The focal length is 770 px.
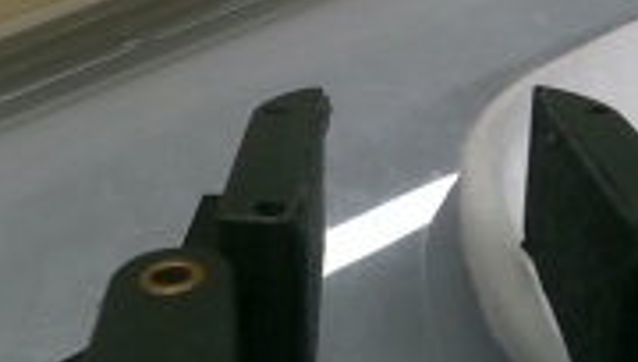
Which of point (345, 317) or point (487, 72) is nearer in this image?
point (345, 317)

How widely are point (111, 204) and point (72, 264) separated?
0.042 ft

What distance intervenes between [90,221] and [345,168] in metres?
0.05

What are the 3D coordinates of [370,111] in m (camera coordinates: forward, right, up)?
(0.157, 0.011, 0.014)

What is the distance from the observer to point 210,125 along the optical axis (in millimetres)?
153

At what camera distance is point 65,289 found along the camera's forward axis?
0.14 m

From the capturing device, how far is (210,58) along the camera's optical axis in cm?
16.1

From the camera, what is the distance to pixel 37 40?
6.20 inches

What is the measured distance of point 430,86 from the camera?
0.526 feet

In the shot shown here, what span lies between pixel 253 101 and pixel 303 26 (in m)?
0.02

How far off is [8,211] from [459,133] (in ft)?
0.28

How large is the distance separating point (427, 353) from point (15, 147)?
3.37 inches

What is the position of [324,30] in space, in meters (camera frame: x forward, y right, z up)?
(0.166, 0.001, 0.033)

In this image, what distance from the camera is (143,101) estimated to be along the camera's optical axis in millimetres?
155

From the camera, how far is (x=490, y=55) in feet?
0.54

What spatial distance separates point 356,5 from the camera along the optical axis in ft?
0.56

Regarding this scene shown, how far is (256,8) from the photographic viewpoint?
16.7 centimetres

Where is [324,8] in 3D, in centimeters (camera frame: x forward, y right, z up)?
(16.8, 0.1, 3.8)

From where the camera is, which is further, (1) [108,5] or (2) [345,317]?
(1) [108,5]

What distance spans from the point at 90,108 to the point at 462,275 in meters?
0.08
